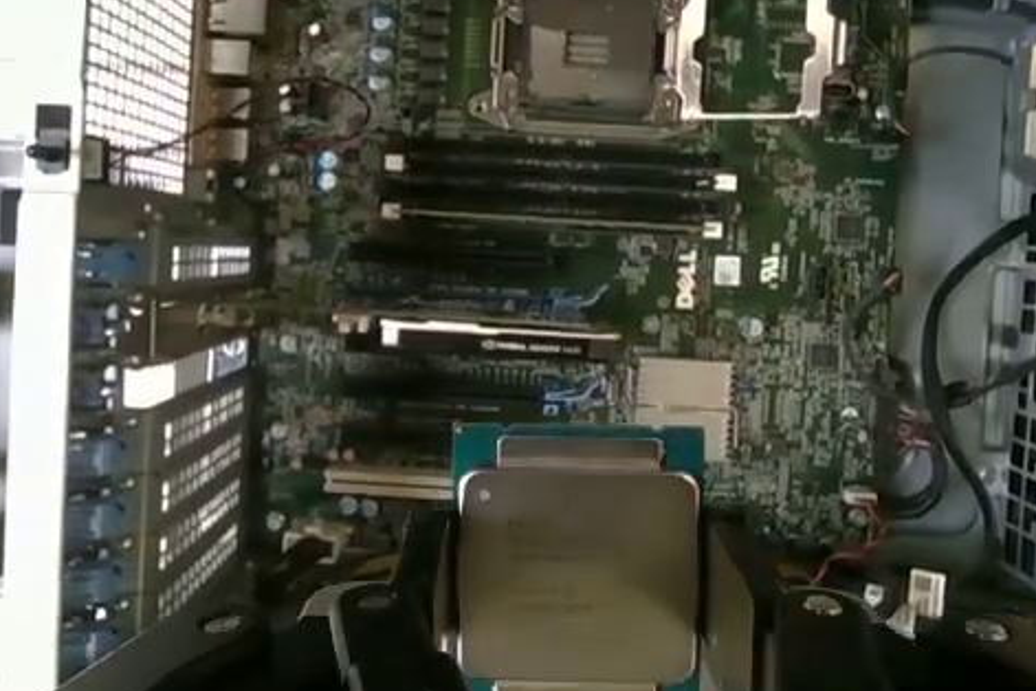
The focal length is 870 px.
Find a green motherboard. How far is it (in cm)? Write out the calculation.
Position in the image: (524, 225)
Opposite edges: (265, 207), (894, 201)
Apparent size = sqrt((894 - 265)^2 + (207 - 201)^2) = 629 px
True size ≈ 28.3 cm
Distance = focal length * true size / apparent size = 870 * 28.3 / 629 = 39.1 cm
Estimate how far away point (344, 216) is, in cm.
39.0
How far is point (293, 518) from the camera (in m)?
0.393
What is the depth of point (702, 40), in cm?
38.1
